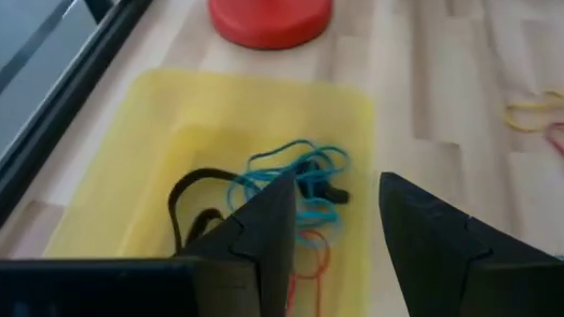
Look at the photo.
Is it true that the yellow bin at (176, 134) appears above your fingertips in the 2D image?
Yes.
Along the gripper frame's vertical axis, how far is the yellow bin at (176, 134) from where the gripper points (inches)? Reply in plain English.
The up/down move of the end effector in its own frame that lines it up with the yellow bin at (176, 134) is 2.4 inches down.
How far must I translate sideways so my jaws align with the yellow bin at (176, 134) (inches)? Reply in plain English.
The lateral shift required before the jaws line up with the yellow bin at (176, 134) is 5.1 inches left.
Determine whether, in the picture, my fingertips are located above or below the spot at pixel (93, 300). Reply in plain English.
In the picture, the fingertips are above the spot at pixel (93, 300).
